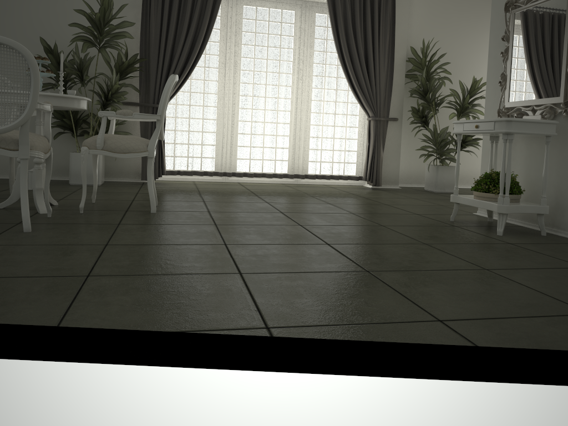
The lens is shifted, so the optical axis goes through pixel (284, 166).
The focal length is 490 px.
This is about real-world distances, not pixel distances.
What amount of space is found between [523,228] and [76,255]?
10.2 feet

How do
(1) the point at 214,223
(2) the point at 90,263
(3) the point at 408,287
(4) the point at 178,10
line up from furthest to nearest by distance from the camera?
(4) the point at 178,10 → (1) the point at 214,223 → (2) the point at 90,263 → (3) the point at 408,287

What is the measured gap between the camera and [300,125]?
6.48 m

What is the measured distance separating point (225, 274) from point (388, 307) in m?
0.70

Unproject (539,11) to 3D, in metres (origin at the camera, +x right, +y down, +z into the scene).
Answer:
(1.92, -1.17, 3.68)

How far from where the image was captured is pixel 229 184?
6.19m

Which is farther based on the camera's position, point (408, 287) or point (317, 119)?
point (317, 119)

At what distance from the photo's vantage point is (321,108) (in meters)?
6.53

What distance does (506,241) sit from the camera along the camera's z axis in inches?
124

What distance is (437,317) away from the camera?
1665 millimetres

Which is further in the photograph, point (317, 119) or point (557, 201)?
point (317, 119)

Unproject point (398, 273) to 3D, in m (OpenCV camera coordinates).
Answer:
(0.52, 0.48, 2.23)

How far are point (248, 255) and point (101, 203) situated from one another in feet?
6.75

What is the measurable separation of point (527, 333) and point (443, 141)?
16.3 ft

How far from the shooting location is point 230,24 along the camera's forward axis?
6123mm

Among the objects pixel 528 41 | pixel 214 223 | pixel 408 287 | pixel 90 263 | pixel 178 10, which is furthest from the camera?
pixel 178 10

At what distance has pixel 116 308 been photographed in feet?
5.28

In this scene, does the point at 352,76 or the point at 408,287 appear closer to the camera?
the point at 408,287

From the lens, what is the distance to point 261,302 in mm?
1743

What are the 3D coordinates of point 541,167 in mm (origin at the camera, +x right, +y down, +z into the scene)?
(1941, 4, 3689)

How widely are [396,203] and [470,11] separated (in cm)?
389

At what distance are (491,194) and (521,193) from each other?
257mm

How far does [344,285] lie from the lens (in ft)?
6.52
